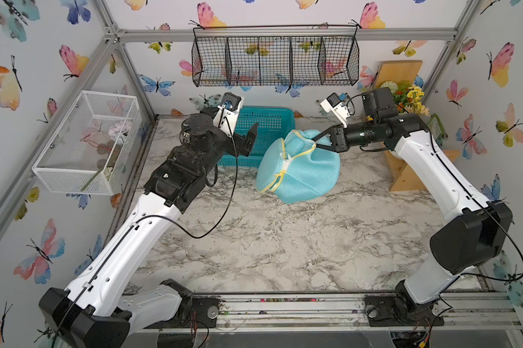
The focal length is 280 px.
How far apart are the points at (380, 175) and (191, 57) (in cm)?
80.1
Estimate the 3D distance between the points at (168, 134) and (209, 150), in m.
0.734
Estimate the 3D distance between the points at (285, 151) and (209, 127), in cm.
30.8
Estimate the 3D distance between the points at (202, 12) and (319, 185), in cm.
68.4
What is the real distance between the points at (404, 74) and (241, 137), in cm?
76.5
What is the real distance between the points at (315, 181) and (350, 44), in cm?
52.9
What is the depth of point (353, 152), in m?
1.109
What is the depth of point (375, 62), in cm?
104.6
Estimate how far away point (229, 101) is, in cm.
55.0
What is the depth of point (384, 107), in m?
0.629
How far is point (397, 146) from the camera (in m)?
0.575
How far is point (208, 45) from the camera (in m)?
0.963
